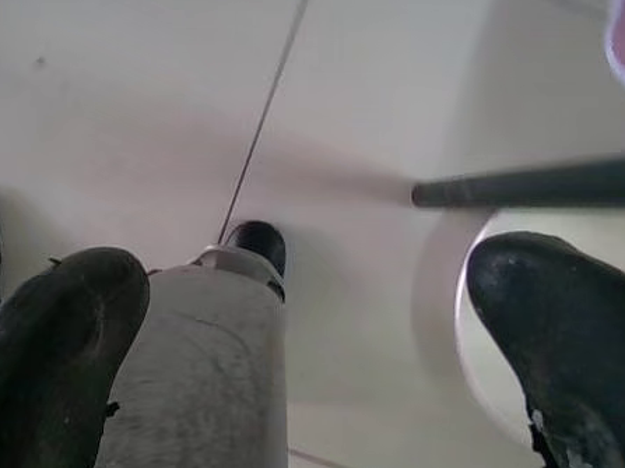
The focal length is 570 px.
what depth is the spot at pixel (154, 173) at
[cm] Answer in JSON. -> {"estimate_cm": 64.2}
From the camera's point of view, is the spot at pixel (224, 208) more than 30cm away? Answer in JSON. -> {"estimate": true}
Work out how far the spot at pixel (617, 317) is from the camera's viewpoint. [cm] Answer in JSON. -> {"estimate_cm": 7.3}
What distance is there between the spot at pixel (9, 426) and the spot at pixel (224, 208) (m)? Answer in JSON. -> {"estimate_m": 0.600}
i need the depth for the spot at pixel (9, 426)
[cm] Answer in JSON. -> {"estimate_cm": 5.9}
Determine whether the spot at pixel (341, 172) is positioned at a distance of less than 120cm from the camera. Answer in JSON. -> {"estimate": true}
